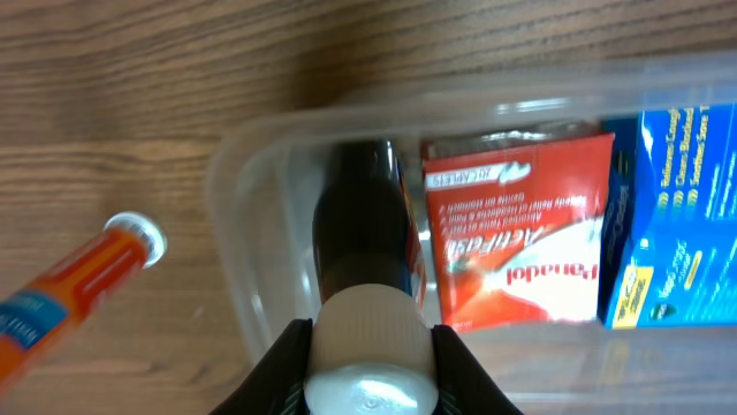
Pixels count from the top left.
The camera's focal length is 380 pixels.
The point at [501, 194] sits 5.9 in from the camera.
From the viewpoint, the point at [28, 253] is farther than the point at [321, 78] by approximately 2.5 in.
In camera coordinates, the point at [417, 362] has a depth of 2.9 in.
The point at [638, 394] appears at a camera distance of 9.3 in.
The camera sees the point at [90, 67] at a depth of 6.9 in.
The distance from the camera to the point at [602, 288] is 6.6 in.
